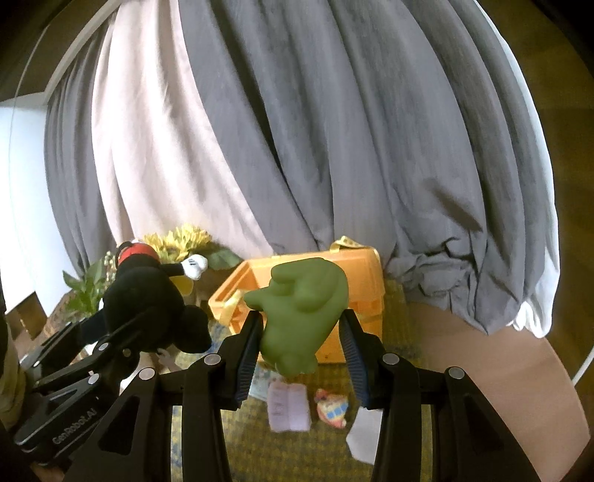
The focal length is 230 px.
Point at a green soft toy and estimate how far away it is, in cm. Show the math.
Pixel: (301, 315)
Endpoints: (264, 328), (348, 301)
Apparent span = sqrt((348 - 264)^2 + (328 - 301)^2) = 88 px
True span: about 4.0 cm
Distance from the camera = focal length * true span / apparent span = 230 * 4.0 / 88 = 10.5 cm
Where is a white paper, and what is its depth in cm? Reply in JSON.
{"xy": [366, 434], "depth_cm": 22.0}
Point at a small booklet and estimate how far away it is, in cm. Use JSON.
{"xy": [290, 408], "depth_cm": 25.4}
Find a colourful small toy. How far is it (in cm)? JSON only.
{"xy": [332, 408], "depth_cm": 25.0}
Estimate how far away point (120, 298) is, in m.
0.107
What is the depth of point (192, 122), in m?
0.467
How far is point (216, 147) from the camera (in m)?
0.512
